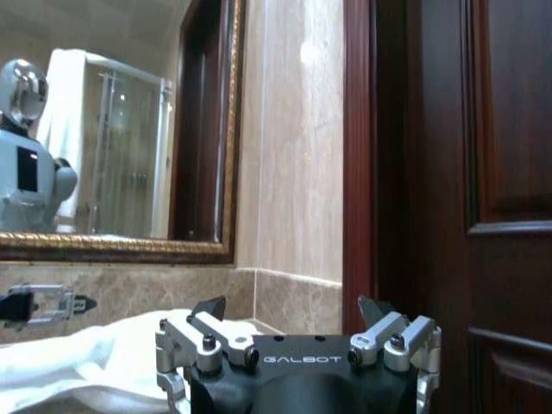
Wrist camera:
pixel (528, 189) or pixel (89, 141) nearer to camera
Format: JSON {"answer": "pixel (528, 189)"}
Please report the distance between the lens and pixel (120, 116). Report lengths in cm. Format: JSON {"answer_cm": 214.7}
Judging by depth only, is pixel (197, 87) nearer to the viewer than pixel (486, 34)? Format: JSON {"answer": false}
how far away is pixel (359, 138) from the camera in this shot
Report lengths in cm. Format: JSON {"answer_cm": 55.7}
Has pixel (480, 348) got more than 60 cm of space between it and the camera? Format: JSON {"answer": false}
If you measured straight from pixel (120, 116) to pixel (197, 87) with a ruler, what would you get? Report lengths in cm. Format: JSON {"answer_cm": 78.9}
